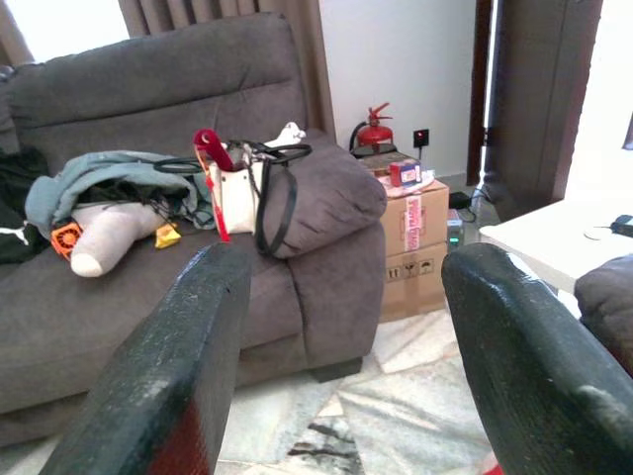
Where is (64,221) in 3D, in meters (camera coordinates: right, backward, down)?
(-0.593, -0.931, -0.044)

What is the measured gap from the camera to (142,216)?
89.1 centimetres

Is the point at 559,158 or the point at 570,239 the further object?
the point at 559,158

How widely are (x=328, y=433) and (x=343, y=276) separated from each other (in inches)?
14.76

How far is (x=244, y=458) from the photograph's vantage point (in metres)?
0.91

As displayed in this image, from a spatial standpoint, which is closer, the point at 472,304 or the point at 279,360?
the point at 472,304

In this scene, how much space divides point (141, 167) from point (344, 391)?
0.75m

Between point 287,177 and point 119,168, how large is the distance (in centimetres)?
39.8

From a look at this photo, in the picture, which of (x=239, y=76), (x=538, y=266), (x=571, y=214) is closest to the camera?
(x=538, y=266)

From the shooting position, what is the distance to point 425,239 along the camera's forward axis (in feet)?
3.73

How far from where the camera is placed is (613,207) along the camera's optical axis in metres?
1.03

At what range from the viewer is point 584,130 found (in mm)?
1007

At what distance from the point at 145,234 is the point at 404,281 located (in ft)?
2.33

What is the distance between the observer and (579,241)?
914 mm

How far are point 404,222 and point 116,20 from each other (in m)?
1.16

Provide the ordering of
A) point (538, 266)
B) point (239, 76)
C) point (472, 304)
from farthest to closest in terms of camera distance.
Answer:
1. point (239, 76)
2. point (538, 266)
3. point (472, 304)

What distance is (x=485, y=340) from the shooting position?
0.260 feet

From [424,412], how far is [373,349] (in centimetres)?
23.3

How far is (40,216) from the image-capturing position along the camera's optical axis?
930 mm

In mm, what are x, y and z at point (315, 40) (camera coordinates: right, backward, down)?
(-12, -1398, -703)

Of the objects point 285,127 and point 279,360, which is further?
point 285,127

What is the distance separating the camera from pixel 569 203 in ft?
3.52

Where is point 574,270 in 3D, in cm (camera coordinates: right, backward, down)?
(53.5, -83.1, 6.4)
